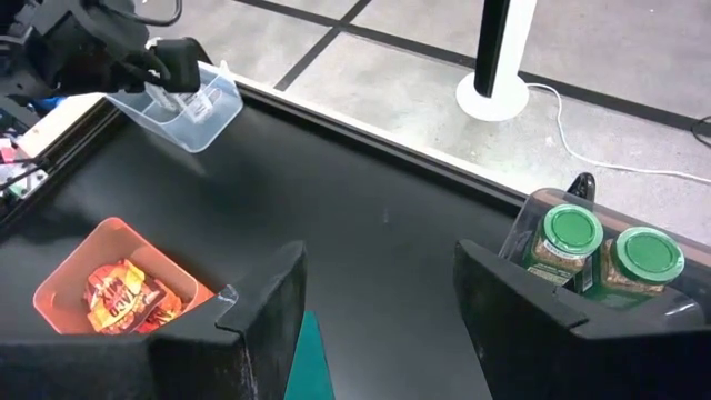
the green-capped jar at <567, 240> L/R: right
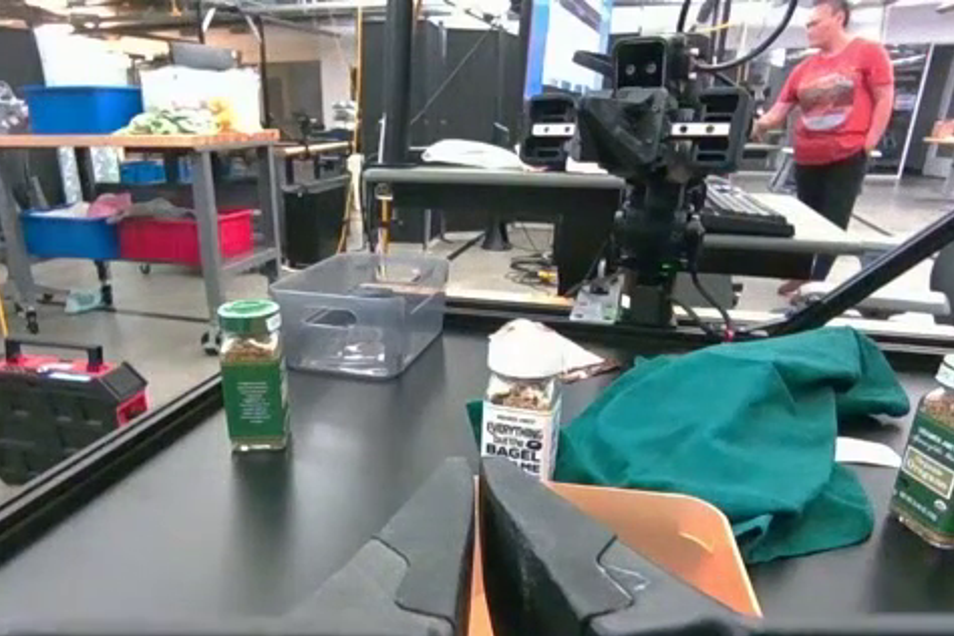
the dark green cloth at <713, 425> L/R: right
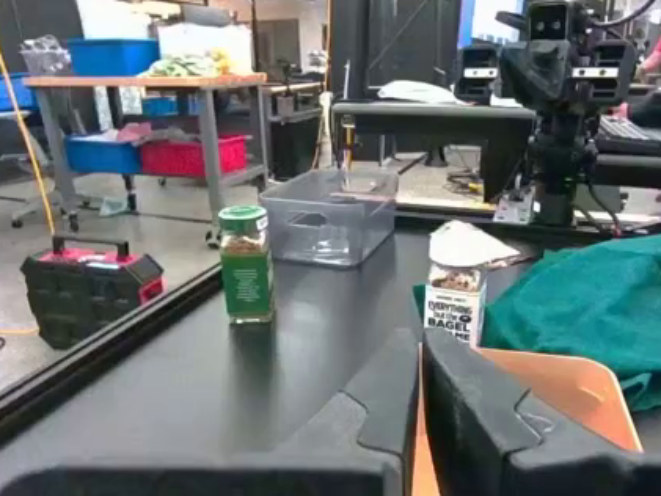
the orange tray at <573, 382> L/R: right
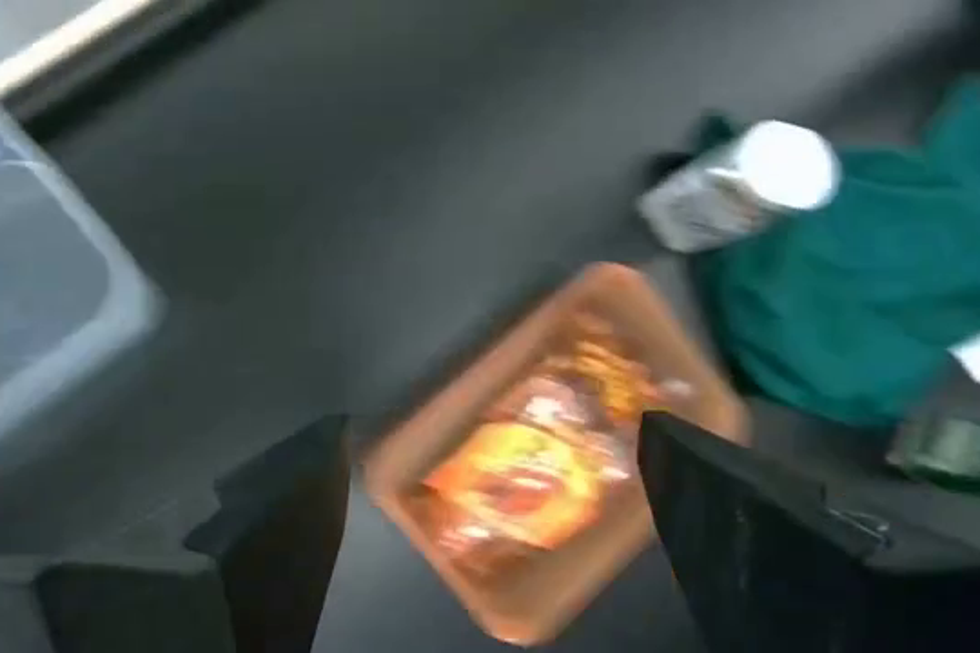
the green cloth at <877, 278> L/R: right
